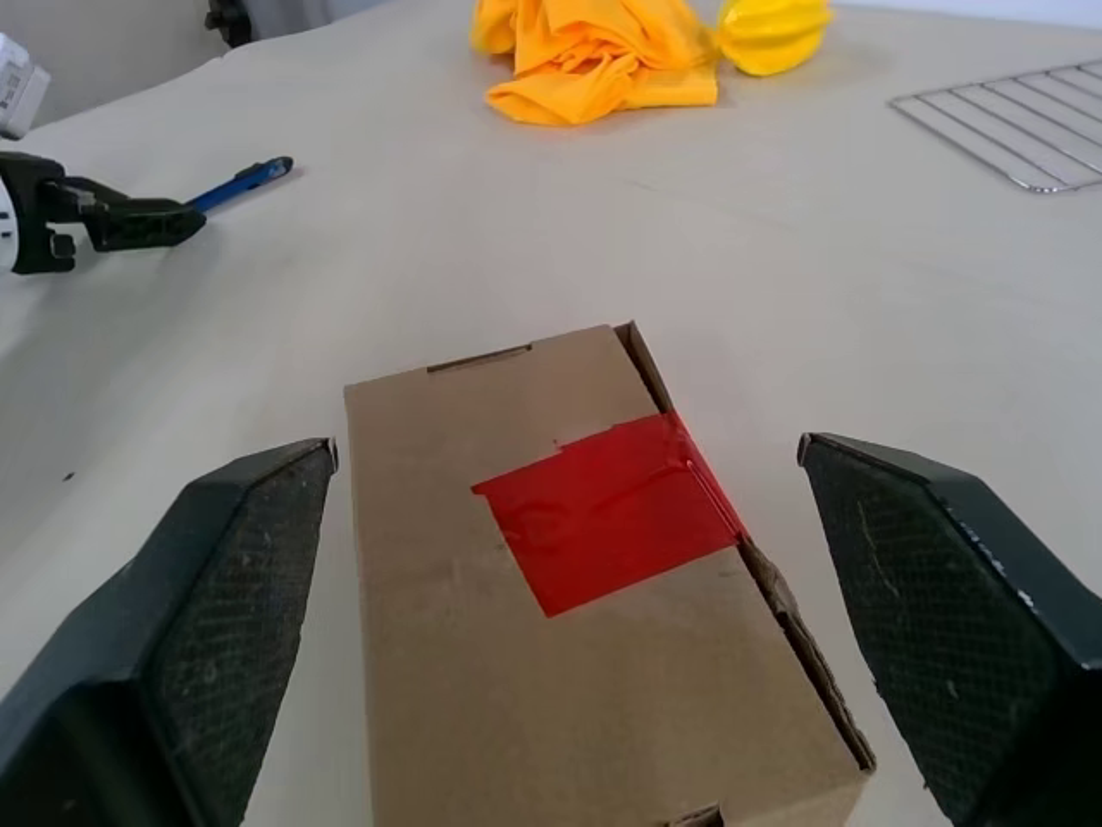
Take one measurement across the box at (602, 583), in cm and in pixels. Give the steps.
Actual size ≈ 9.1 cm
Endpoints: (362, 600), (775, 572)
Size in pixels = √((775 - 362)² + (600 - 572)²) = 414 px
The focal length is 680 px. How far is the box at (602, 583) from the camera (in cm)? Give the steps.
Depth = focal length · actual size / size in pixels = 680 · 9.1 / 414 = 14.9 cm
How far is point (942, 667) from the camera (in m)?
0.068
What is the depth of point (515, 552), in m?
0.159
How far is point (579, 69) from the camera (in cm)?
51.0
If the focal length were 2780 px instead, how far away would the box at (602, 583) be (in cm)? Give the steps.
Depth = focal length · actual size / size in pixels = 2780 · 9.1 / 414 = 61.1 cm
